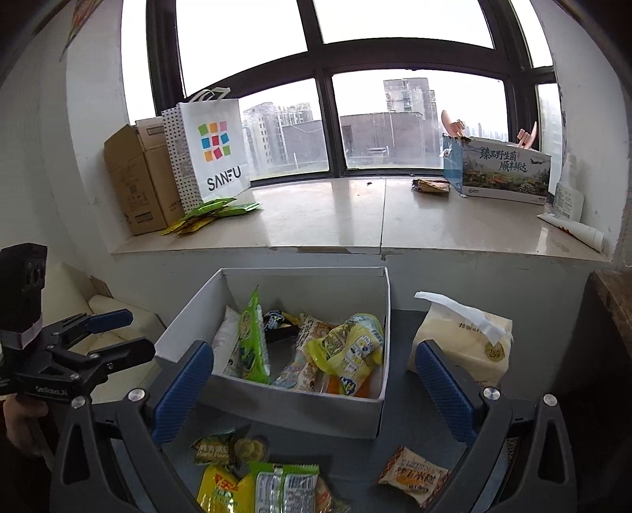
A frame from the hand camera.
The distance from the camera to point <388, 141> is 75.6 cm.
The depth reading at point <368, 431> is 22.3 cm.
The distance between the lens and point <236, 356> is 33.8 cm.
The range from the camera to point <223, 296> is 41.9 cm.
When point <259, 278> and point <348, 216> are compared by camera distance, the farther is point <348, 216>.
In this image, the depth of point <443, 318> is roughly 27.9 cm.
